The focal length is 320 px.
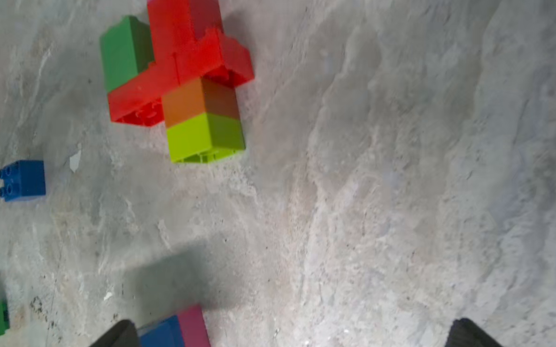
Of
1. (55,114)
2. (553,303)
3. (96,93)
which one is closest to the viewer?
(553,303)

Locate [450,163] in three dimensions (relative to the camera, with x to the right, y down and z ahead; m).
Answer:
(0.084, -0.005, 0.151)

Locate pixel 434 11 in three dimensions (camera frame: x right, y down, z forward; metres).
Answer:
(0.079, -0.077, 0.155)

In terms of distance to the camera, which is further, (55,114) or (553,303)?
(55,114)

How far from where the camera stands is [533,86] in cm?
13.6

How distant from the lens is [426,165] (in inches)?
6.12

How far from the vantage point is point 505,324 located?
0.461ft

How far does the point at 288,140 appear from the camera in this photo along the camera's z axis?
19.0 centimetres

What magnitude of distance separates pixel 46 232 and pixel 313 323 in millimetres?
268

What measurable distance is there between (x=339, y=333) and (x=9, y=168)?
1.041 ft

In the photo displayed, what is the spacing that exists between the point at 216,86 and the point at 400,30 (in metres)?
0.11

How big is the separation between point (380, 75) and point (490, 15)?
2.16 inches

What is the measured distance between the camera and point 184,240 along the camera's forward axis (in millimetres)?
225

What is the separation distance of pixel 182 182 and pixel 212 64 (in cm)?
8.6

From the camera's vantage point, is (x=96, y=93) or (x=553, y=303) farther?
(x=96, y=93)

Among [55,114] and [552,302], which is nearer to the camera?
[552,302]

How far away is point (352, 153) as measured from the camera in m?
0.17

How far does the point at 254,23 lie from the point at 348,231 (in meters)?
0.14

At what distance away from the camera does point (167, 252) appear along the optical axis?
23.3 cm

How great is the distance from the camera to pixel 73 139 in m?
0.29

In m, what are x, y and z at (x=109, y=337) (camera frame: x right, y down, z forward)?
(-0.045, 0.041, 0.089)

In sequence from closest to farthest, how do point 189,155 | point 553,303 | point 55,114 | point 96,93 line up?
1. point 553,303
2. point 189,155
3. point 96,93
4. point 55,114

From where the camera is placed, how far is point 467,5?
5.83 inches
